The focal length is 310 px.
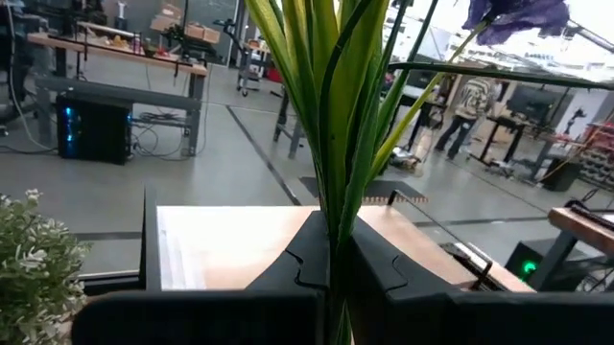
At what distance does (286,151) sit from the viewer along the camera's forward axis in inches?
146.35

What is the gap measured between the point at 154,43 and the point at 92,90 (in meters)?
0.710

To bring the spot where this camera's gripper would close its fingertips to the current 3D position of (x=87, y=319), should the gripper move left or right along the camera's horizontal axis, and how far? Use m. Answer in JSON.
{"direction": "left", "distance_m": 0.035}

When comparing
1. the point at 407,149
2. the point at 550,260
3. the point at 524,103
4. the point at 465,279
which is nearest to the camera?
the point at 465,279

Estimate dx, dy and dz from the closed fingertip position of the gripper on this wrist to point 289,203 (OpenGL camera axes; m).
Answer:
(-0.176, -0.220, -2.502)

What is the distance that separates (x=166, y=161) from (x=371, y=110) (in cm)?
296.7

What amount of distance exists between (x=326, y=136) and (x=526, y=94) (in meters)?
6.051

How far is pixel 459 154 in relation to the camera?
5.562 meters

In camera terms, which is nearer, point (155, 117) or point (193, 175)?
point (193, 175)

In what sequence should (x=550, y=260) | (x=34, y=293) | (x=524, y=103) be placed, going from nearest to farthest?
(x=34, y=293)
(x=550, y=260)
(x=524, y=103)

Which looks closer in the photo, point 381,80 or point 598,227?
point 381,80

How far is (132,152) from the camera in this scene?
8.995 ft

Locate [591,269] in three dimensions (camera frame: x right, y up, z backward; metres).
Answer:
(1.543, -0.518, -1.681)

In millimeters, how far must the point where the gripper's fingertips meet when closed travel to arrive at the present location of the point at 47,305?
272

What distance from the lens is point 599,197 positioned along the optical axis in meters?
4.768

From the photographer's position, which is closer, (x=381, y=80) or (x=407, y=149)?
(x=381, y=80)

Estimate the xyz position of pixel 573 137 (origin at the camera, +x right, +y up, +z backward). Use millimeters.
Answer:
(4228, 602, -4919)

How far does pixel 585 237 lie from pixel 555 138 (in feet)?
15.269

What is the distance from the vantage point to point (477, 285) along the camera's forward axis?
427mm

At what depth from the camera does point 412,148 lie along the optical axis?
4.468 metres

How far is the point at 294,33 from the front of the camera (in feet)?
0.302

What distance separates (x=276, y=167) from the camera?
128.53 inches

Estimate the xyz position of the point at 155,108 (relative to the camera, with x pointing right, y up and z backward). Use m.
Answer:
(-1.499, 0.650, -3.027)

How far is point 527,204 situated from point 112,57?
16.123 feet

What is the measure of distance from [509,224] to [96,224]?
3.711 m

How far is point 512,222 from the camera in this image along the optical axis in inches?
131.66

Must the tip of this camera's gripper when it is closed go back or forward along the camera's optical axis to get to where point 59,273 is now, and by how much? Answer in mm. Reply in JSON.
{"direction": "forward", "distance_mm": 154}
